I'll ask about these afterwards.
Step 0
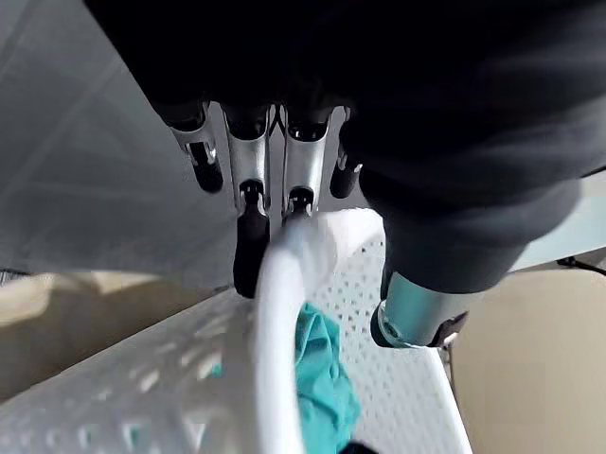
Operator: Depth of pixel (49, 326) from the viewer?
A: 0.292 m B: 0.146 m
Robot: B: 0.146 m
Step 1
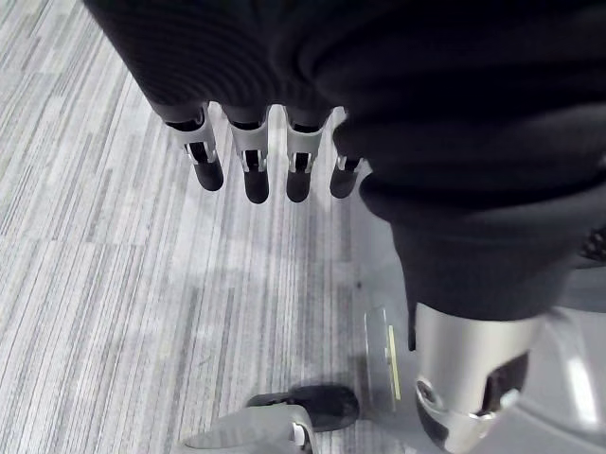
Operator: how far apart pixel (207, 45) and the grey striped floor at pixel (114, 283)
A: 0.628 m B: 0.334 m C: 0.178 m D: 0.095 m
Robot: A: 0.628 m
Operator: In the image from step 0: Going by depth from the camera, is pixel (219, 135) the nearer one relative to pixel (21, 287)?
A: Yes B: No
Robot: B: No
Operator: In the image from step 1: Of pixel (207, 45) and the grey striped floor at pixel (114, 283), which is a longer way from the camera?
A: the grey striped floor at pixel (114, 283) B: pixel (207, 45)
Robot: A: the grey striped floor at pixel (114, 283)
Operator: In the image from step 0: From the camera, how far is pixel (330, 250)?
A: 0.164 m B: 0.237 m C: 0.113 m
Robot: A: 0.164 m
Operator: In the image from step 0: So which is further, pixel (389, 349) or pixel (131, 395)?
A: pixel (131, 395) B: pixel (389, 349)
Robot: B: pixel (389, 349)
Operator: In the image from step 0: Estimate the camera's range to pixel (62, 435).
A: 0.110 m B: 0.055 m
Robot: A: 0.110 m
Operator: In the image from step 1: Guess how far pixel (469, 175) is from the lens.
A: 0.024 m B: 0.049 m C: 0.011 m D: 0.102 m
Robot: B: 0.049 m
